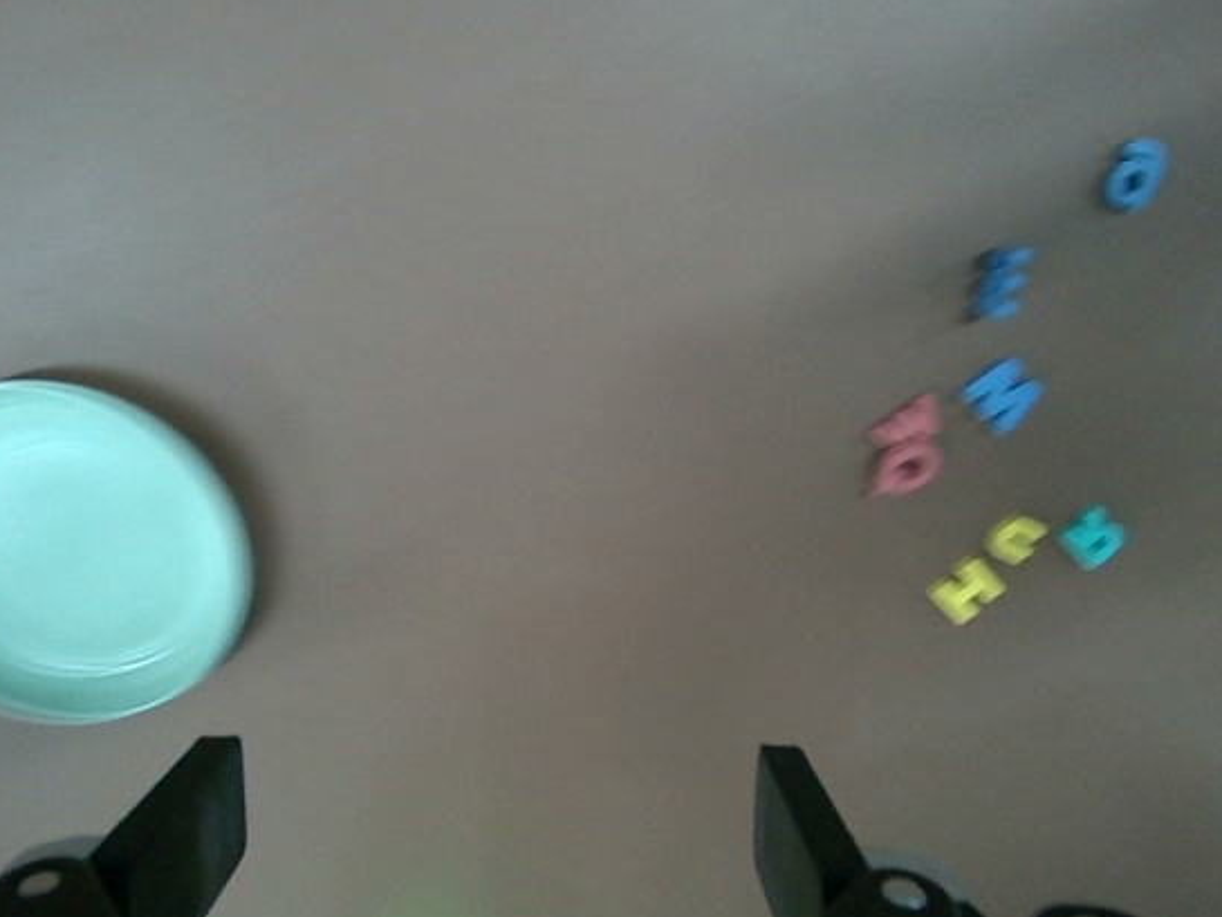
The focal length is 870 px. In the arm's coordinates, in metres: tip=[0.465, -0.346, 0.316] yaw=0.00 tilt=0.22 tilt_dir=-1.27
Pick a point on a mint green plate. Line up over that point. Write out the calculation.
Mint green plate: pixel (48, 550)
Going straight down, the gripper lands at: (496, 398)
Offset right in the picture ≈ -0.252 m
Offset up in the picture ≈ -0.077 m
Picture right, in the arm's axes = (cos(yaw), sin(yaw)) = (cos(0.00), sin(0.00)) = (1.000, 0.000)
Picture up, in the arm's axes = (-sin(yaw), cos(yaw)) = (0.000, 1.000)
Move = offset right · picture right + offset up · picture up = -0.252 · (1.000, 0.000) + (-0.077) · (0.000, 1.000) = (-0.252, -0.077) m
New position = tip + move = (0.465, -0.346) + (-0.252, -0.077) = (0.213, -0.423) m
Length of the move = √((-0.252)² + (-0.077)²) = 0.264 m
Already lined up (within 0.02 m)? 0.264 ≥ 0.02, so no
